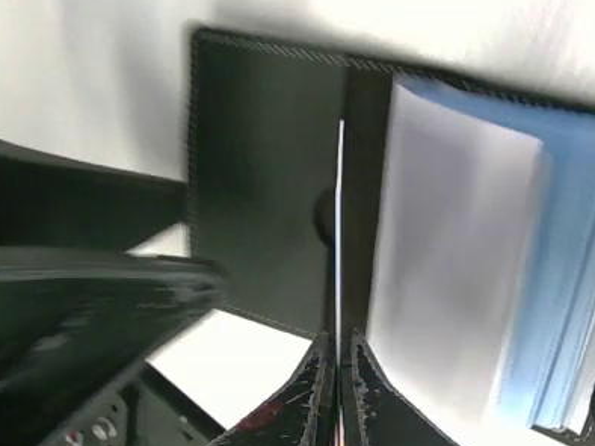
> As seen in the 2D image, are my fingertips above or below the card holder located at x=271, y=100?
below
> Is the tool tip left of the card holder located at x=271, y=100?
no
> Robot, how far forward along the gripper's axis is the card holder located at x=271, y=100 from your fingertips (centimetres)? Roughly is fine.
roughly 8 cm
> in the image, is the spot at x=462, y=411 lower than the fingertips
yes
